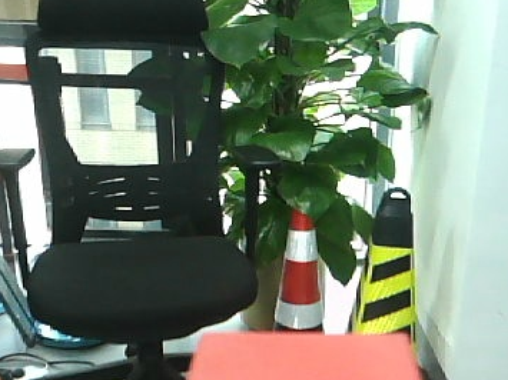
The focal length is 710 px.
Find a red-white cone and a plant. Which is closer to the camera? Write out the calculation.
Red-white cone: pixel (299, 307), depth ≈ 206.4 cm
Plant: pixel (299, 36), depth ≈ 182.1 cm
Comparison: 182.1 < 206.4
Closer to the camera: plant
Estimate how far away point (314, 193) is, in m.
1.90
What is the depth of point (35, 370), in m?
2.06
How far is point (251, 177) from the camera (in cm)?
171.9
